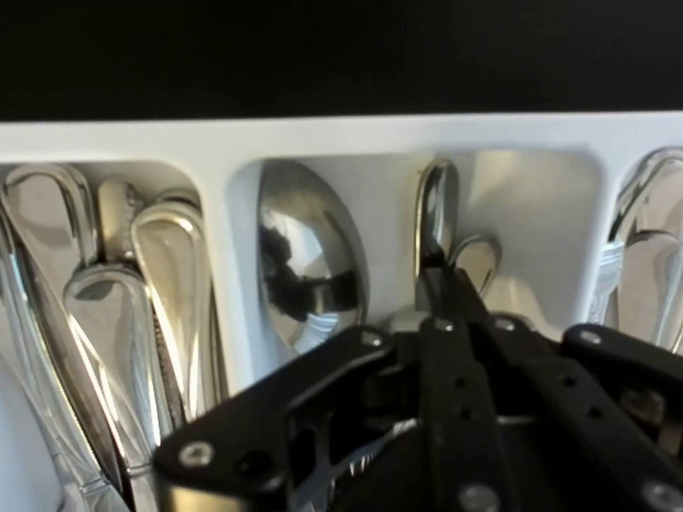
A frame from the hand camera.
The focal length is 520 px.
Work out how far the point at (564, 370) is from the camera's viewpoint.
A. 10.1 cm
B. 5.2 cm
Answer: A
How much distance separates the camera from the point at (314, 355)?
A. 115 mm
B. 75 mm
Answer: A
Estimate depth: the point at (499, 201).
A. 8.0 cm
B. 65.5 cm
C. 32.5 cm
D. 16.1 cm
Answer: D
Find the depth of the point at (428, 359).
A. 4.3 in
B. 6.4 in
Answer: A
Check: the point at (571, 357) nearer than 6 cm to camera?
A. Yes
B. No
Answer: B
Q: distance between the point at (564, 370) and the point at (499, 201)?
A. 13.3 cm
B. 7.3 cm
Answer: B
